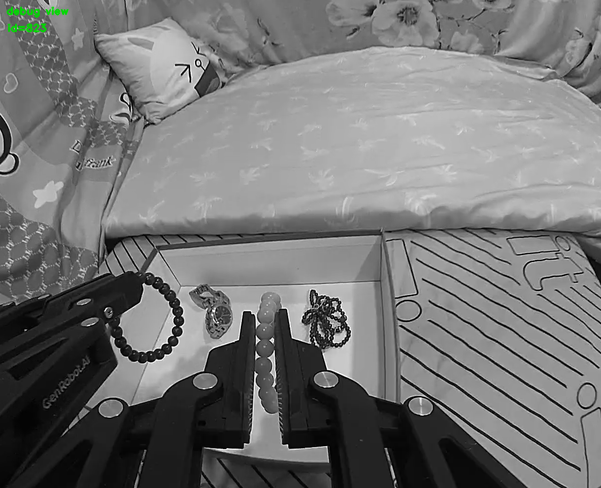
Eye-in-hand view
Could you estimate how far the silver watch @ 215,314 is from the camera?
28.1 cm
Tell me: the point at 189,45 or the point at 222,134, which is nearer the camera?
The point at 222,134
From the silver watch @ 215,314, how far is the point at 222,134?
39.6 cm
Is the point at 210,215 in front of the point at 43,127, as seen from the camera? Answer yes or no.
Yes
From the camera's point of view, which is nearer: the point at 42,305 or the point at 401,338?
The point at 42,305
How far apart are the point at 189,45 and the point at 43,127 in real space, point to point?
58.2 cm
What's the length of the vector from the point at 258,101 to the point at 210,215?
44.5 cm
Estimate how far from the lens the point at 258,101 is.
68.2 cm
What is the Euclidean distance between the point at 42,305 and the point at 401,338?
25.4 cm
